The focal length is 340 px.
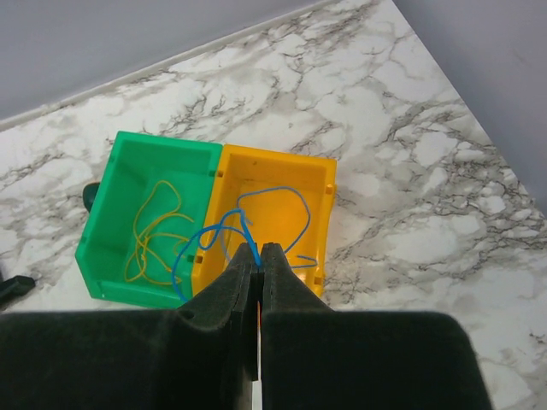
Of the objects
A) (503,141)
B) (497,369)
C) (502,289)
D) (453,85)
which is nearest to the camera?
(497,369)

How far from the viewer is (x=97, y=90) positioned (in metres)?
0.486

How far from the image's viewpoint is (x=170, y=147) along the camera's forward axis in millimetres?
359

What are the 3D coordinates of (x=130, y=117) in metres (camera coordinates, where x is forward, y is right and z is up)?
(0.467, -0.203, 0.125)

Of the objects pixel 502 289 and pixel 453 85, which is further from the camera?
pixel 453 85

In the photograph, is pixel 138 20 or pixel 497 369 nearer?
pixel 497 369

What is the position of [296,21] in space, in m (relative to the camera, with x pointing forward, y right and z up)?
(0.497, 0.030, 0.277)

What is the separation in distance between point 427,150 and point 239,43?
0.306 meters

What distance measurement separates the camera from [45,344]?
1.25 inches

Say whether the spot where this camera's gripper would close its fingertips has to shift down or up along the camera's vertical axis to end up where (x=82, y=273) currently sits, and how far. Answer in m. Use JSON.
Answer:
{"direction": "down", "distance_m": 0.049}

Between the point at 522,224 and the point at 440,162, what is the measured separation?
11.5 centimetres

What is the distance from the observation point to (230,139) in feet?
1.458

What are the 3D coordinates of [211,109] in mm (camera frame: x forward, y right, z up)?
(461, -88, 134)

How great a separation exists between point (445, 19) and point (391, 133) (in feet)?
0.594

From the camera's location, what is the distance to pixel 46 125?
1.553ft

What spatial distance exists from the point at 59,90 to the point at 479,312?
2.029 feet

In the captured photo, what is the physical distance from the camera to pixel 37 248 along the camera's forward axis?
16.45 inches

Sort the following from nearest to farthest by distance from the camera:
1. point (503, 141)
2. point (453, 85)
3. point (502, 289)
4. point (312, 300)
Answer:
point (312, 300)
point (502, 289)
point (503, 141)
point (453, 85)

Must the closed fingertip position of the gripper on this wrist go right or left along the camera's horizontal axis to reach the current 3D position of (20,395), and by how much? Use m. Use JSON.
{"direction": "left", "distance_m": 0.017}

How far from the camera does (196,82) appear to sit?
47.7 cm

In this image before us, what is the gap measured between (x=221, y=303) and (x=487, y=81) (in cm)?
47.8

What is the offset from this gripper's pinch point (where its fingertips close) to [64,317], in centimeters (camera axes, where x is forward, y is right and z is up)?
(-11.5, -1.5, 0.8)

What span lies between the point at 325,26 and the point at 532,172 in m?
0.337

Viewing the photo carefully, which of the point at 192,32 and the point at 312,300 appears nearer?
the point at 312,300

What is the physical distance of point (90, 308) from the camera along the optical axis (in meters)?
0.390

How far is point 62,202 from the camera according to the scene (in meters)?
0.434

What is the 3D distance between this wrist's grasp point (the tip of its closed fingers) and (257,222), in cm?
25.4
